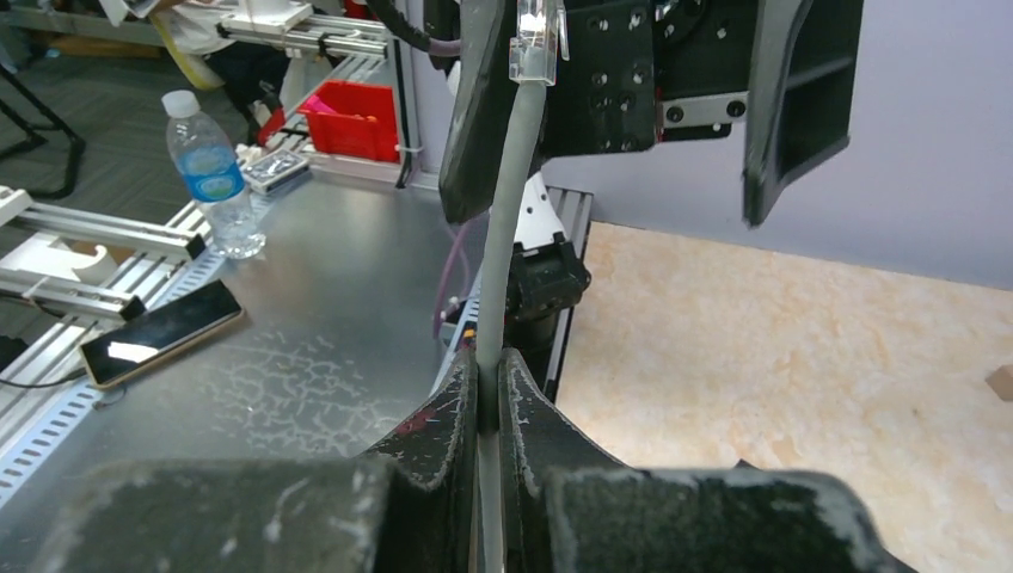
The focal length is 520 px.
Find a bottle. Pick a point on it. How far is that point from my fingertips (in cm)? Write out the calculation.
Where the fingertips would meet: at (493, 361), depth ≈ 14.9 cm
Bottle: at (202, 152), depth ≈ 58.8 cm
Forward = object depth - fingertip depth = 58.8 - 14.9 = 43.9 cm
Right of the fingertips ≈ -34.6 cm
Down from the fingertips ≈ -17.9 cm
Distance = √(forward² + right² + down²) = √(43.9² + (-34.6)² + (-17.9)²) = 58.7 cm
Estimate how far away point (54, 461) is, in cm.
50.0
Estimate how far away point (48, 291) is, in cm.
61.9
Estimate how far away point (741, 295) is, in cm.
68.6
